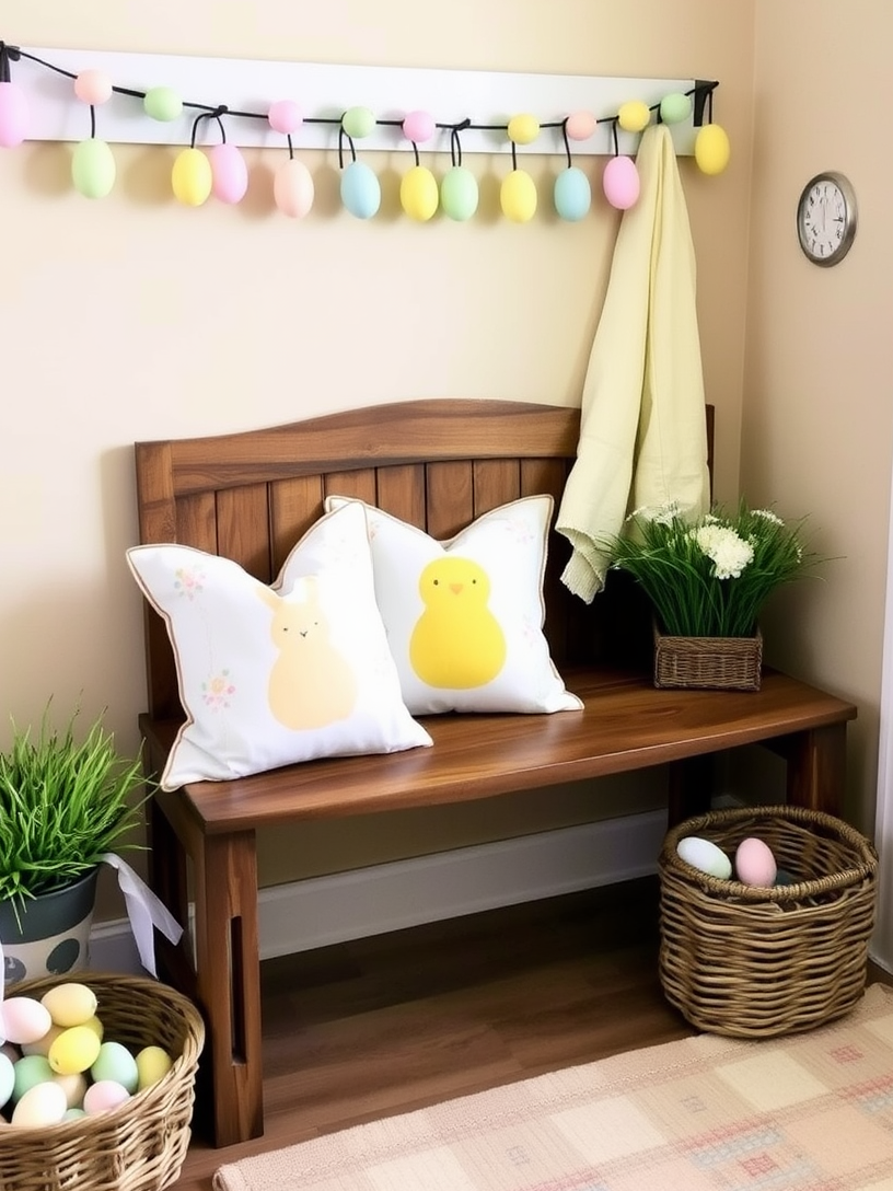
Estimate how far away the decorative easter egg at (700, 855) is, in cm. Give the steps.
Opposite edges: (677, 842), (732, 872)
True size ~ 10.4 cm
Apparent size = sqrt((732 - 677)**2 + (872 - 842)**2) = 63 px
Focal length ~ 1380 px
Depth = focal length * true size / apparent size = 1380 * 10.4 / 63 = 227.8 cm
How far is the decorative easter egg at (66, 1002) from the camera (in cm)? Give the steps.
Opposite edges: (41, 1004), (98, 1004)
True size ~ 7.8 cm
Apparent size = 98 - 41 = 57 px
Depth = focal length * true size / apparent size = 1380 * 7.8 / 57 = 188.8 cm
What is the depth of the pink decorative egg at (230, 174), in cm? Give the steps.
Opposite edges: (225, 143), (233, 205)
True size ~ 10.0 cm
Apparent size = sqrt((233 - 225)**2 + (205 - 143)**2) = 63 px
Depth = focal length * true size / apparent size = 1380 * 10.0 / 63 = 219.0 cm
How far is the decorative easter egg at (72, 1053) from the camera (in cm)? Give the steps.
Opposite edges: (48, 1050), (100, 1050)
True size ~ 7.0 cm
Apparent size = 100 - 48 = 52 px
Depth = focal length * true size / apparent size = 1380 * 7.0 / 52 = 185.8 cm
